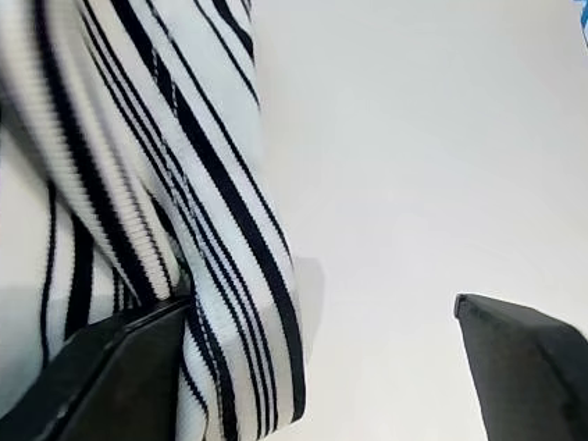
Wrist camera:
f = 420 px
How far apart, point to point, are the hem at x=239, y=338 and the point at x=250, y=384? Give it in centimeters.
About 1.1 centimeters

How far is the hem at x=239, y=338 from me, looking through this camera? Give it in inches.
About 3.7 inches

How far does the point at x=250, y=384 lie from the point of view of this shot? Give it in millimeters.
About 93 millimeters

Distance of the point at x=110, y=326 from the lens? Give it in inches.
About 3.0 inches

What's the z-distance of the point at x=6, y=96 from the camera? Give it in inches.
About 3.2 inches

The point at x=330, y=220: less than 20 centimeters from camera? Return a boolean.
True

